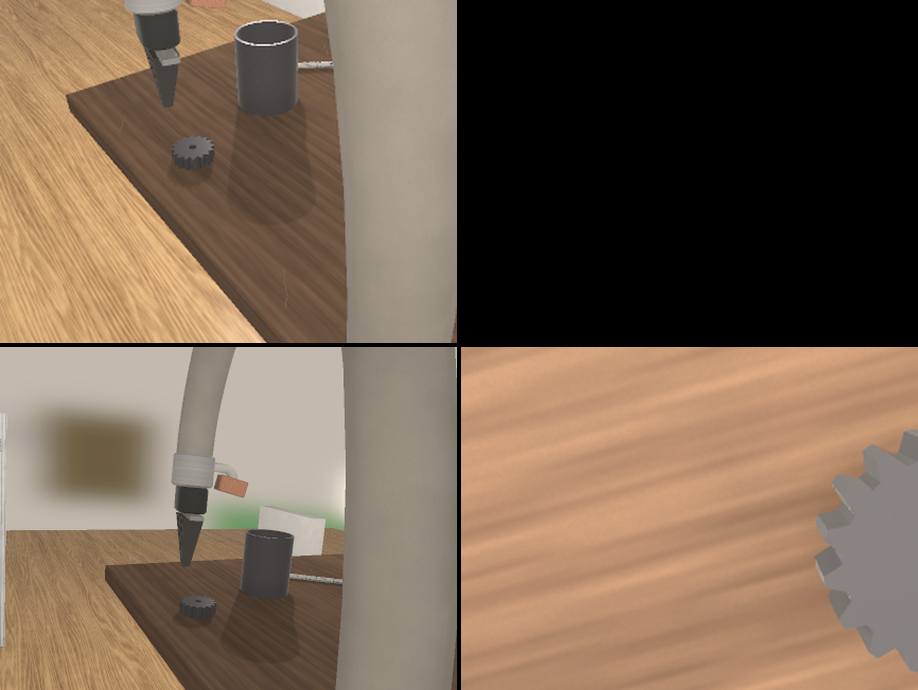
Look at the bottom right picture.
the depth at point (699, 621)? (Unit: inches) 6.7 inches
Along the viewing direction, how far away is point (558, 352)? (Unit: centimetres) 15.8 centimetres
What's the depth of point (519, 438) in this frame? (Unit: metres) 0.162 metres
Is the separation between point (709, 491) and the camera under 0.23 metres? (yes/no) Yes
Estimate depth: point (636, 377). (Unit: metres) 0.158 metres
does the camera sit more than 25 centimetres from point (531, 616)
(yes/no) No
